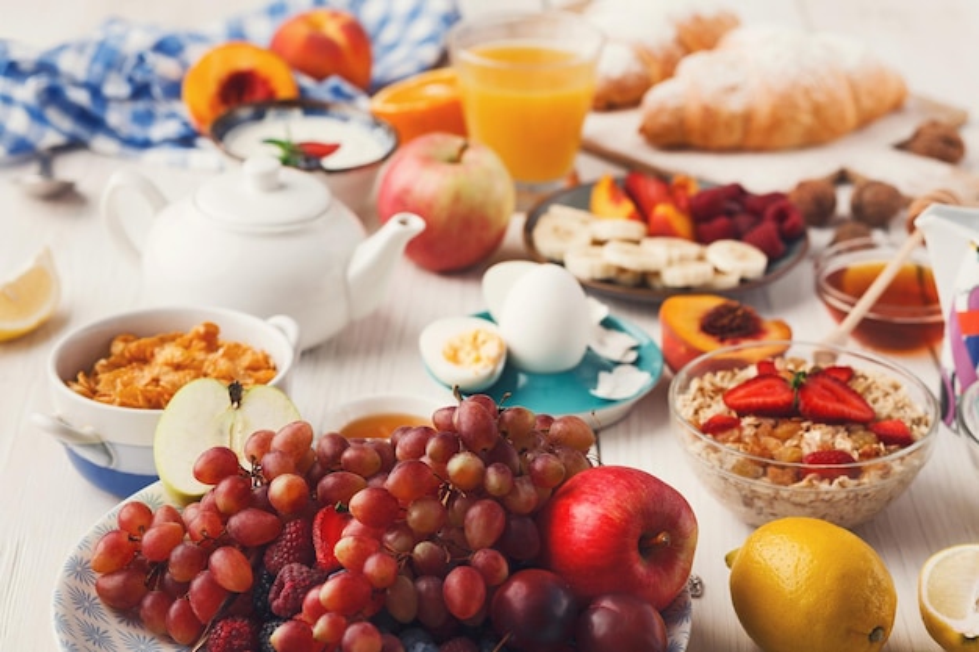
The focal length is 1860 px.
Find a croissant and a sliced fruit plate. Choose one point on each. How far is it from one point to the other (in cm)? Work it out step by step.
Croissant: pixel (768, 93), depth ≈ 121.7 cm
Sliced fruit plate: pixel (637, 241), depth ≈ 107.5 cm
Difference in the image plane ≈ 14.2 cm
Depth difference = 121.7 - 107.5 = 14.2 cm
Total distance = √(difference in the image plane² + depth difference²) = √(14.2² + 14.2²) = 20.1 cm
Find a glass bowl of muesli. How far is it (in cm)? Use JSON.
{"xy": [801, 429], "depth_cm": 86.5}
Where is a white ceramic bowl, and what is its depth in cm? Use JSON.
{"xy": [133, 429], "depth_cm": 84.1}
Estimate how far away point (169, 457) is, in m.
0.79
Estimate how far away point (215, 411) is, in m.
0.81
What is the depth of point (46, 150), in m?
1.24
